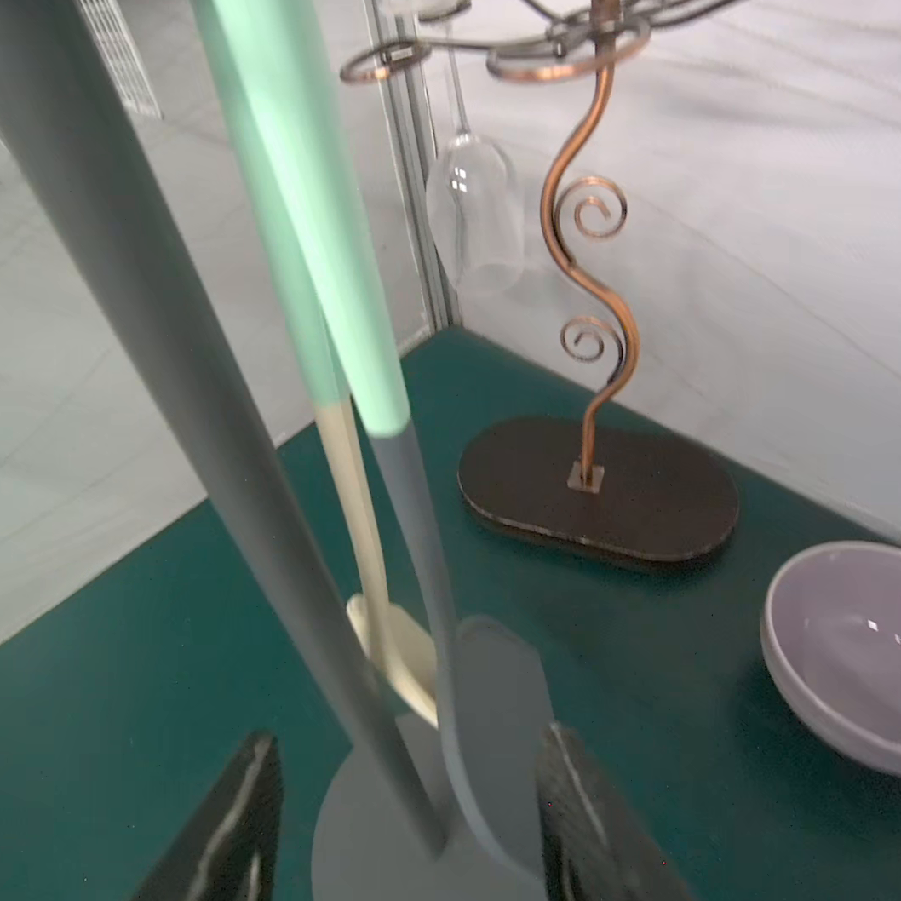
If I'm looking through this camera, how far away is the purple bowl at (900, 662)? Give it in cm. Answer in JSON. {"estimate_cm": 34.0}
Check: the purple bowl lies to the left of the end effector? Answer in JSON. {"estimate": false}
